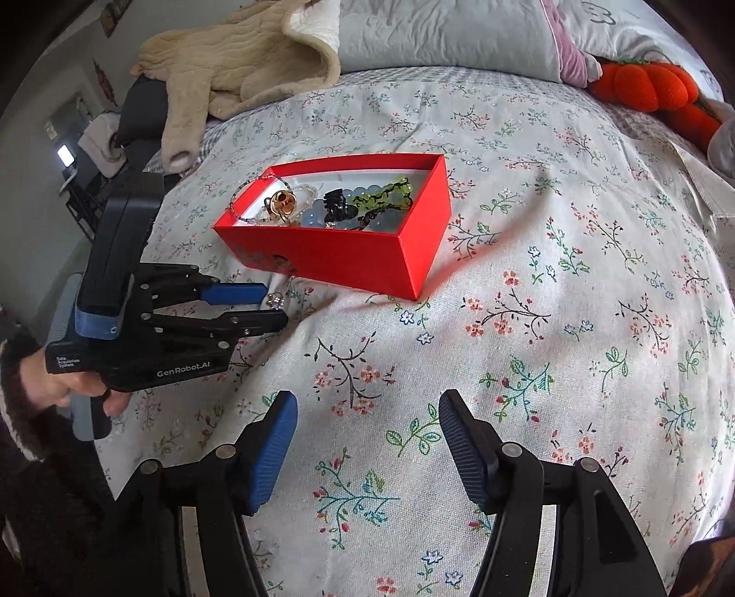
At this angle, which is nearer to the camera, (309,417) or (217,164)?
(309,417)

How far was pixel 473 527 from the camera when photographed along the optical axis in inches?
4.15

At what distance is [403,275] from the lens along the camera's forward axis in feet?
0.53

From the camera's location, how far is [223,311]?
229 millimetres

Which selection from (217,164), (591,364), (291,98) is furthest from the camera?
(217,164)

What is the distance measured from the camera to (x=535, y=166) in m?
0.23

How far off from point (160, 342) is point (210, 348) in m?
0.03

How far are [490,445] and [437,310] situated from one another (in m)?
0.11

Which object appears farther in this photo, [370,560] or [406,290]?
[406,290]

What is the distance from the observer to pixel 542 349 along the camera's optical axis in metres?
0.15

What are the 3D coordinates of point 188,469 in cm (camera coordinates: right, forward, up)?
(-5.4, 6.4, -4.4)

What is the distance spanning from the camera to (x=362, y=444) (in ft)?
0.46

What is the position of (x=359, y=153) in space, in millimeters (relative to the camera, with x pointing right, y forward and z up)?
(-11, 303, 209)

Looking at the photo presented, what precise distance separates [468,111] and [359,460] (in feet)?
1.47

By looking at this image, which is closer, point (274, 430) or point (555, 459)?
point (274, 430)

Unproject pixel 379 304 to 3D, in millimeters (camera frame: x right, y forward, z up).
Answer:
(7, 184, 13)

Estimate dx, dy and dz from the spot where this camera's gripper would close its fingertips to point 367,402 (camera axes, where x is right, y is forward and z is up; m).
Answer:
(-0.002, 0.025, -0.007)

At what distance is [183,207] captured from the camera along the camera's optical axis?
37.7 centimetres

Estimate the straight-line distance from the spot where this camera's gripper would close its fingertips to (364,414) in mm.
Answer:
25

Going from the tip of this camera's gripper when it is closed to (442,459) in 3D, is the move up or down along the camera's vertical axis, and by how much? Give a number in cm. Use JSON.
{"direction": "down", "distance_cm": 3.3}

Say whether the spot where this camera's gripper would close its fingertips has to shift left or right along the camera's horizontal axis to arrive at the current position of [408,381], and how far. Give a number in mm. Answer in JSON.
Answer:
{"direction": "right", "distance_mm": 21}

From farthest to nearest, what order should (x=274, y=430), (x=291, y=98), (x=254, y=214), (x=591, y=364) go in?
(x=291, y=98), (x=254, y=214), (x=591, y=364), (x=274, y=430)

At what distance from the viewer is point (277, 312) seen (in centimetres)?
20.4

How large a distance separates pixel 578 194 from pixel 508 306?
15.6 cm

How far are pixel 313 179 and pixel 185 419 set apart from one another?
0.755 ft

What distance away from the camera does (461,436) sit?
0.09 m

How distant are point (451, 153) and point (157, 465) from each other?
34.1 cm
